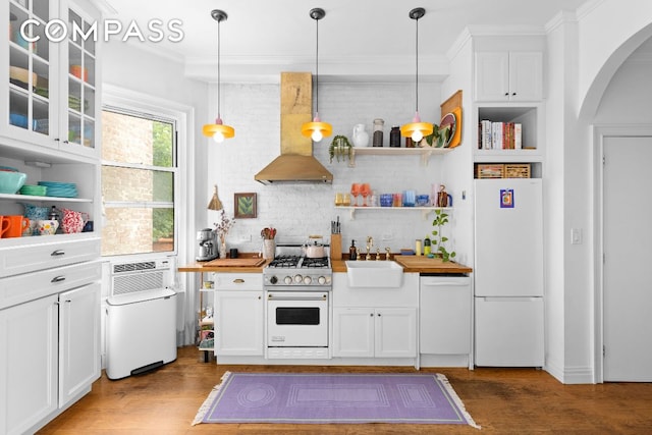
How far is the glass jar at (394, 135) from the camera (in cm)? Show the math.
Edges: (395, 126), (395, 147)
Physical size: about 23.7 cm
Size in the image = 147 - 126 = 21 px
Focal length: about 340 px
Distance from the camera = focal length * physical size / size in the image = 340 * 23.7 / 21 = 383.7 cm
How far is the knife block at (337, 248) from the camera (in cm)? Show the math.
Edges: (335, 233), (336, 260)
Physical size: about 30.3 cm
Size in the image = sqrt((336 - 335)^2 + (260 - 233)^2) = 27 px
Distance from the camera = focal length * physical size / size in the image = 340 * 30.3 / 27 = 381.6 cm
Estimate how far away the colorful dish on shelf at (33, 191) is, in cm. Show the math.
Edges: (19, 189), (46, 191)
Physical size: about 18.0 cm
Size in the image = sqrt((46 - 19)^2 + (191 - 189)^2) = 27 px
Distance from the camera = focal length * physical size / size in the image = 340 * 18.0 / 27 = 226.7 cm
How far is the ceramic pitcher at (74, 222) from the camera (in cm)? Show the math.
Edges: (70, 209), (70, 234)
Physical size: about 18.2 cm
Size in the image = 234 - 209 = 25 px
Distance from the camera = focal length * physical size / size in the image = 340 * 18.2 / 25 = 247.5 cm
